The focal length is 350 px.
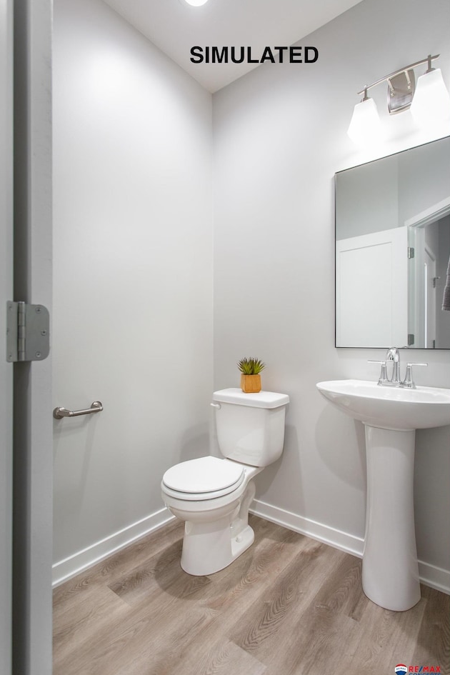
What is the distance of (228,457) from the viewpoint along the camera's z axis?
6.66ft

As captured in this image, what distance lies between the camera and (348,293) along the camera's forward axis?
72.4 inches

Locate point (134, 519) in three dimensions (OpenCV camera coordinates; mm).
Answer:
(-498, 1003, 1928)

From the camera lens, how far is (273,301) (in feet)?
7.03

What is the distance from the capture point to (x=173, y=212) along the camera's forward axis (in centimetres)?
217

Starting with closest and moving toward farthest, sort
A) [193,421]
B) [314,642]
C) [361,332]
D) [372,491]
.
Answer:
[314,642]
[372,491]
[361,332]
[193,421]

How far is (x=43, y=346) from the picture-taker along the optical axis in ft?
2.27

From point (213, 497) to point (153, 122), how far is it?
6.69 ft

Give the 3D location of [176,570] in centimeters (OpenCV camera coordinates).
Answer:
(-23, 111, 167)

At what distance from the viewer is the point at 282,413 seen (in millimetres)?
1992

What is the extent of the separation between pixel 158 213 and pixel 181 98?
79 centimetres

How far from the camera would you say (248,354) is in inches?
89.3

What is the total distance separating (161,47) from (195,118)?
1.33 ft

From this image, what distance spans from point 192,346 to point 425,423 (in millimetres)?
1414

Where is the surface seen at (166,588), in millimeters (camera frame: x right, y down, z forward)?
(-261, 1114, 1551)

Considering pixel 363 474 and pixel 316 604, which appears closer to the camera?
pixel 316 604

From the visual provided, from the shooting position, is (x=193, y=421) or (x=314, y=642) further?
(x=193, y=421)

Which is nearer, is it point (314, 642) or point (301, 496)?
point (314, 642)

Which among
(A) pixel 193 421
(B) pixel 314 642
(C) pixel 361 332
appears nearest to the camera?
(B) pixel 314 642

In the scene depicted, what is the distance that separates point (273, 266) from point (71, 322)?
3.92ft

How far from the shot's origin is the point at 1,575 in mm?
623

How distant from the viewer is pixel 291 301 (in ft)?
6.79

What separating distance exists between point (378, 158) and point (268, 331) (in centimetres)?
106
